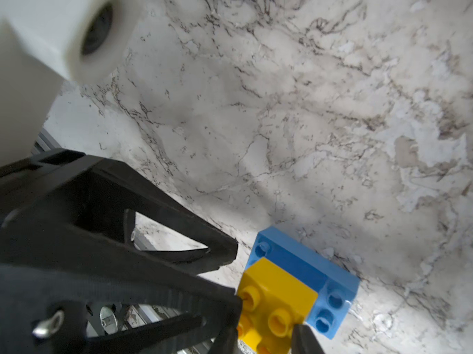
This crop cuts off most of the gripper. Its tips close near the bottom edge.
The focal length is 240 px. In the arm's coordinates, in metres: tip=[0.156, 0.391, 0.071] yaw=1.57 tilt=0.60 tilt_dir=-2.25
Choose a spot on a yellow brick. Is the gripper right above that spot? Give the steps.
Yellow brick: at (278, 300)
Going straight down, the gripper lands at: (266, 334)
Error right in the image ≈ 0.005 m
Error up in the image ≈ 0.014 m
Image right, in the arm's axes = (cos(yaw), sin(yaw)) = (cos(1.57), sin(1.57)) = (0.001, 1.000)
Image up, in the arm's axes = (-sin(yaw), cos(yaw)) = (-1.000, 0.001)
Move = error right × image right + error up × image up = 0.005 × (0.001, 1.000) + 0.014 × (-1.000, 0.001) = (-0.014, 0.005) m
Target = tip + move = (0.156, 0.391) + (-0.014, 0.005) = (0.142, 0.396) m
Length of the move = √((-0.014)² + 0.005²) = 0.015 m
Lined up (within 0.02 m)? 0.015 < 0.02, so yes
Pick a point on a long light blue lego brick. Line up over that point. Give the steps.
Long light blue lego brick: at (334, 284)
Going straight down, the gripper lands at: (266, 334)
Error right in the image ≈ 0.021 m
Error up in the image ≈ 0.010 m
Image right, in the arm's axes = (cos(yaw), sin(yaw)) = (cos(1.57), sin(1.57)) = (0.001, 1.000)
Image up, in the arm's axes = (-sin(yaw), cos(yaw)) = (-1.000, 0.001)
Move = error right × image right + error up × image up = 0.021 × (0.001, 1.000) + 0.010 × (-1.000, 0.001) = (-0.010, 0.021) m
Target = tip + move = (0.156, 0.391) + (-0.010, 0.021) = (0.146, 0.412) m
Length of the move = √((-0.010)² + 0.021²) = 0.023 m
Lined up already (within 0.02 m)? 0.023 ≥ 0.02, so no
